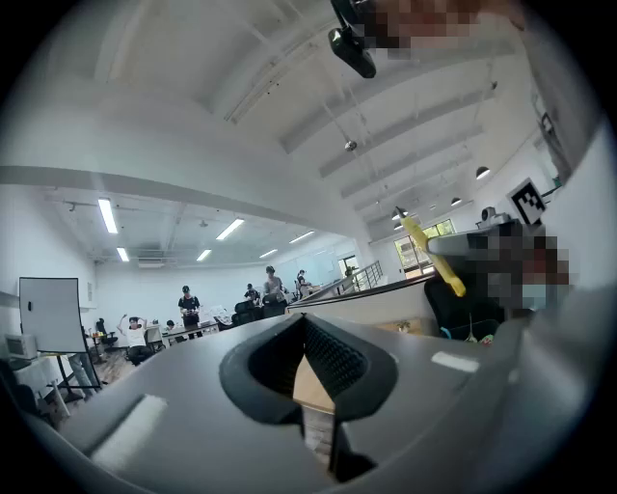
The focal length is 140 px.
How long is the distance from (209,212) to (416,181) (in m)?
7.568

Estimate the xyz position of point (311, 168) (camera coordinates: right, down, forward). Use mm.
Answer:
(112, -2068, 3570)

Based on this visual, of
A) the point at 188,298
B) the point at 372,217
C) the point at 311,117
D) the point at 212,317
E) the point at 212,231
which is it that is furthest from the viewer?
the point at 372,217

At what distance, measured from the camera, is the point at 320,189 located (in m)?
3.582

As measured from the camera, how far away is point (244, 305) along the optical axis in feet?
7.006

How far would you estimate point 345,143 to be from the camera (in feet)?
10.088

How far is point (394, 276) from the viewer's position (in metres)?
6.769

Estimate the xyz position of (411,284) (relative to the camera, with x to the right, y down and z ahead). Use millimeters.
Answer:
(793, 288, 961)

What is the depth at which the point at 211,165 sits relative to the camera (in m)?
1.205

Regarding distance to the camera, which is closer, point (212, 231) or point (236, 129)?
point (236, 129)

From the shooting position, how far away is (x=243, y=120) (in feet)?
5.634

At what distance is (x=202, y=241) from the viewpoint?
5.035m

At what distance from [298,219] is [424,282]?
75.21 inches

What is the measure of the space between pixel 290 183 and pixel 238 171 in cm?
106.5

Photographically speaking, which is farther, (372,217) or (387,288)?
(372,217)

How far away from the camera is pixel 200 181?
42.26 inches

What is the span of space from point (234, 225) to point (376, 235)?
20.981 feet
